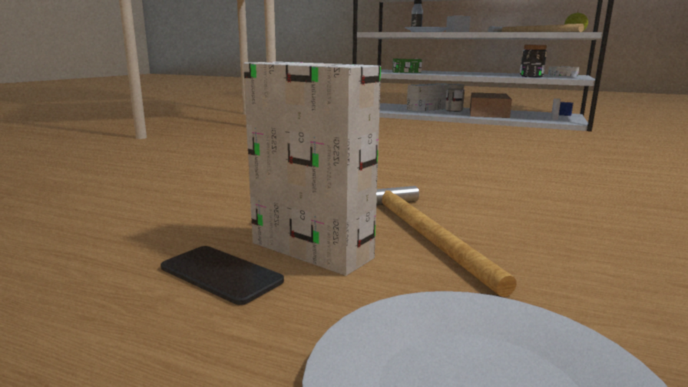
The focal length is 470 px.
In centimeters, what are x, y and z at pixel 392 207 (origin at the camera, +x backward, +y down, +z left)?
(-72.8, 2.2, -7.6)

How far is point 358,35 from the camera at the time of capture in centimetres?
169.5

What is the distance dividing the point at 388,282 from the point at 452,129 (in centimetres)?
107.7

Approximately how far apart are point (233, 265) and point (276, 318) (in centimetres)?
11.6

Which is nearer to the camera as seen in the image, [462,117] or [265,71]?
[265,71]

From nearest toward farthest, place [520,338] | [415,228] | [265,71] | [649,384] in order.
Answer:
1. [649,384]
2. [520,338]
3. [265,71]
4. [415,228]

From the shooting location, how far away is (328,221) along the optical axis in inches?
21.03

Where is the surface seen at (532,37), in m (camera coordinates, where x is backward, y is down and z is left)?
(-1.493, -0.497, -0.599)

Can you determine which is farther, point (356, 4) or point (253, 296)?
point (356, 4)

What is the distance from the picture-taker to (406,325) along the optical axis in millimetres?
428

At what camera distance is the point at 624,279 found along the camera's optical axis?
0.54m

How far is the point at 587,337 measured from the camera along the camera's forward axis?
405 mm

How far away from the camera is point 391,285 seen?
1.703 ft

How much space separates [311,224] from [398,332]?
7.11 inches

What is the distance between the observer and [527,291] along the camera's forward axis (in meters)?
0.51

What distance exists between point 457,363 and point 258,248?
31.1 centimetres

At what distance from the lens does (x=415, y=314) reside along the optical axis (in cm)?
44.2
